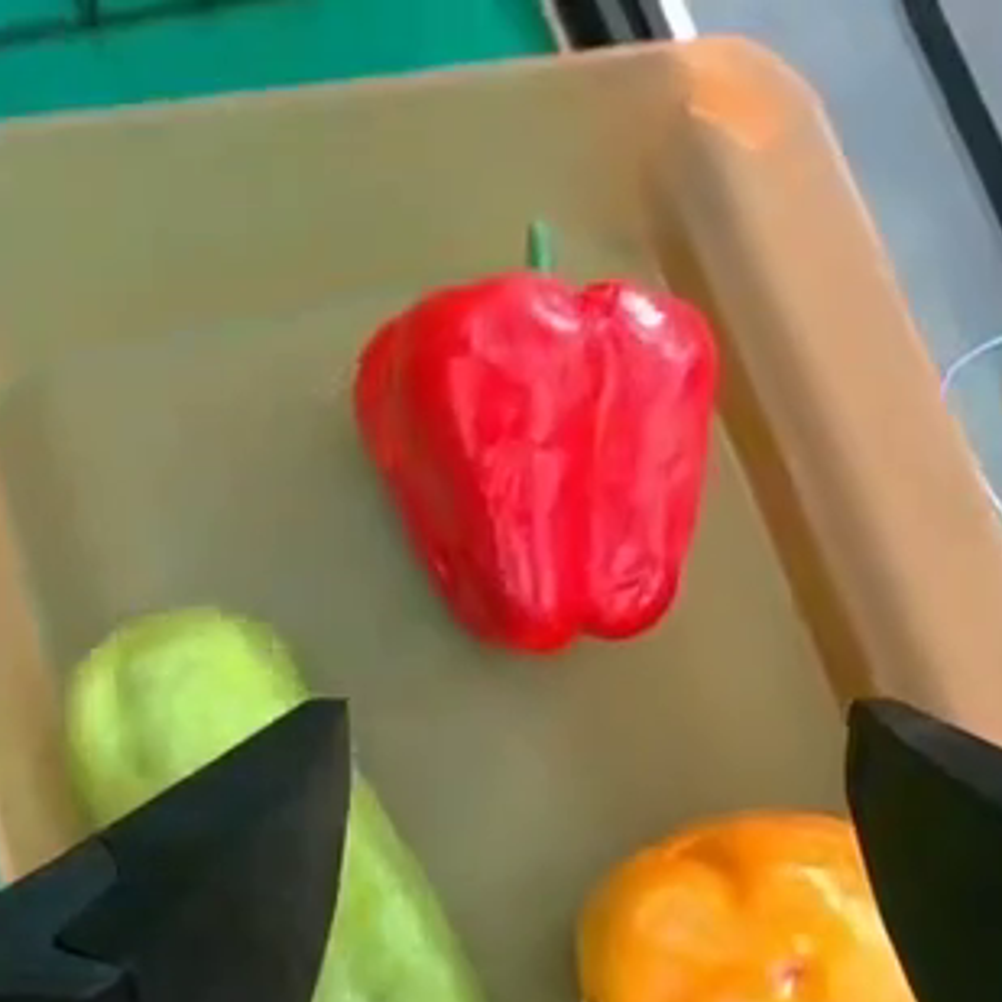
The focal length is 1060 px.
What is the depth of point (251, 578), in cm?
22.9
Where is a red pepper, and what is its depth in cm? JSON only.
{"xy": [539, 455], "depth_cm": 19.1}
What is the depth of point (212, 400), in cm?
23.6
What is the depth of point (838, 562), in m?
0.25
